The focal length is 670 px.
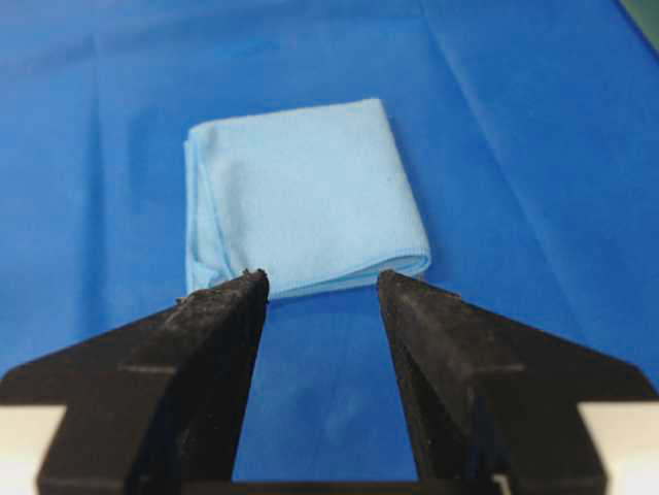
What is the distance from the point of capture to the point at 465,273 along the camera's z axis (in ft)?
1.372

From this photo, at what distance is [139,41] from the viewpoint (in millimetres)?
572

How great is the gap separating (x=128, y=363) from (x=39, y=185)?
1.404 feet

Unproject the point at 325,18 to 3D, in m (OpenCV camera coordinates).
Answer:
(0.001, -0.208, 0.583)

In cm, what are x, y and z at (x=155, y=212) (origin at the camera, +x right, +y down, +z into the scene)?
(-11.6, -3.0, 45.7)

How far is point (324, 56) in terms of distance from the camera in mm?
551

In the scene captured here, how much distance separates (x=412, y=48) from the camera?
0.552 m

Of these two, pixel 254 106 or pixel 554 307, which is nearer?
pixel 554 307

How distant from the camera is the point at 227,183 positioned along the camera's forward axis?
449mm

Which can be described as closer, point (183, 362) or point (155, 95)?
point (183, 362)

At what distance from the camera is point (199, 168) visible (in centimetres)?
46.3

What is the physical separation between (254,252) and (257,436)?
11.3cm

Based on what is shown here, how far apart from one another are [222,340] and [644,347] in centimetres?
33.4

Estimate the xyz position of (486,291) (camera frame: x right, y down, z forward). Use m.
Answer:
(0.099, 0.021, 0.410)

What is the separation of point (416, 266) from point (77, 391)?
0.343 meters

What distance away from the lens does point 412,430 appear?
5.19 inches

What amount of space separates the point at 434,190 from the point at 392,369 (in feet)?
0.455

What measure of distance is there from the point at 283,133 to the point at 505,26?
0.757ft

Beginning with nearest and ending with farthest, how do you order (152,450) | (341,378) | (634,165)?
(152,450) < (341,378) < (634,165)

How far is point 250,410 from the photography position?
37.3cm

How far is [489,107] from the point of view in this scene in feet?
1.661

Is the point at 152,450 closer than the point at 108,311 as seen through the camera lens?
Yes

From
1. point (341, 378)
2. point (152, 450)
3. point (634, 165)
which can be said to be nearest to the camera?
point (152, 450)
